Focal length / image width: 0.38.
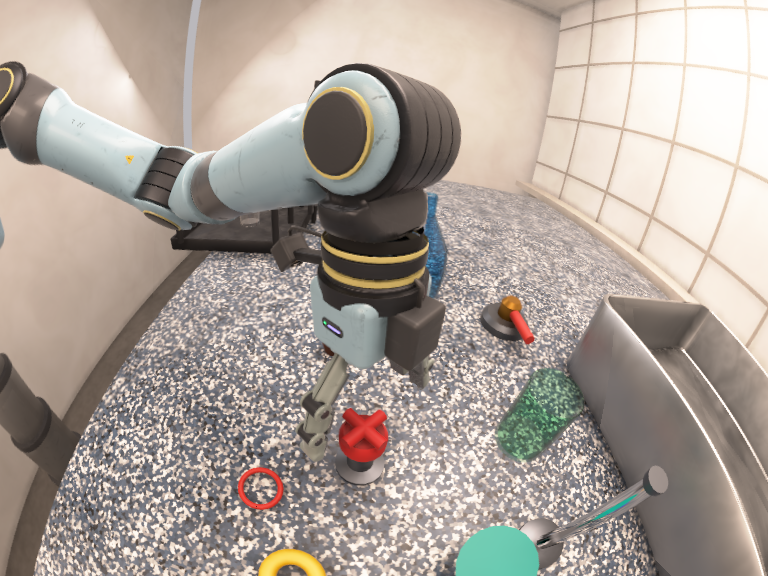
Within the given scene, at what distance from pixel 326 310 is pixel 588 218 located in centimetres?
169.8

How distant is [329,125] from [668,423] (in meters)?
0.425

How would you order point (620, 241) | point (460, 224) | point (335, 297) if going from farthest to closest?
point (620, 241)
point (460, 224)
point (335, 297)

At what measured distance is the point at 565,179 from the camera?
5.094 feet

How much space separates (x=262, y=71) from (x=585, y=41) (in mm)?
2205

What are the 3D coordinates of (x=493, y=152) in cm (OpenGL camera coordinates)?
(84.8, 104.9, -200.6)

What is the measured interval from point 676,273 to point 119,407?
1656 mm

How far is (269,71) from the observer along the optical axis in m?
1.585

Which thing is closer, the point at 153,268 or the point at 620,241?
the point at 620,241

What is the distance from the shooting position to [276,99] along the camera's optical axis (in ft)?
5.614

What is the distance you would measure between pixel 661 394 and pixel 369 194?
1.261 ft

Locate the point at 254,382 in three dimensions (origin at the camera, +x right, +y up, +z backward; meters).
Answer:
(-0.167, -0.122, -0.341)

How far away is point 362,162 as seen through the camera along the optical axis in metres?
0.112

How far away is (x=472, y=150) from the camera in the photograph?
1.999 meters

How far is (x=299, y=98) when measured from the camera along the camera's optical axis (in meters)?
1.727

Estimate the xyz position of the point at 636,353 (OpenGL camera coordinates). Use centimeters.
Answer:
(32.4, -8.4, -27.3)

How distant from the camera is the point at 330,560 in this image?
180mm

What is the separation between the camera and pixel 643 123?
2.826 feet

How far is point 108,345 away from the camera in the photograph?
1.227 m

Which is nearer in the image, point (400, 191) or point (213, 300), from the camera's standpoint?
point (400, 191)

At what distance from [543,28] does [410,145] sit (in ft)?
8.670

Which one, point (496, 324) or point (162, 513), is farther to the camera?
point (496, 324)

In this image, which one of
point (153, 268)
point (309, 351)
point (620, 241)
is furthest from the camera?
point (153, 268)
